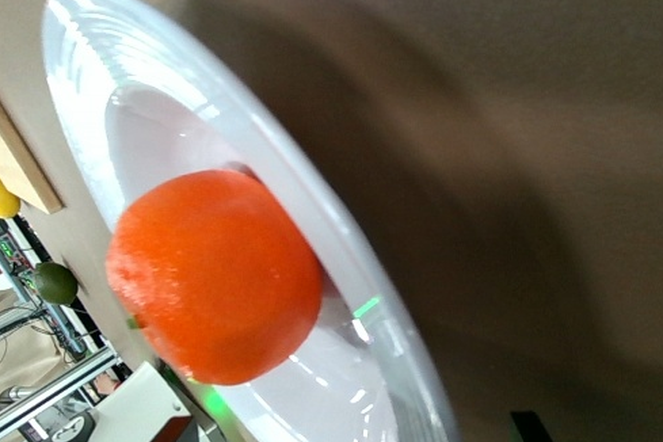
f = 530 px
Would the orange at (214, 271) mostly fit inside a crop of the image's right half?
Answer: no
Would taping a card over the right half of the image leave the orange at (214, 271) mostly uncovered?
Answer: yes
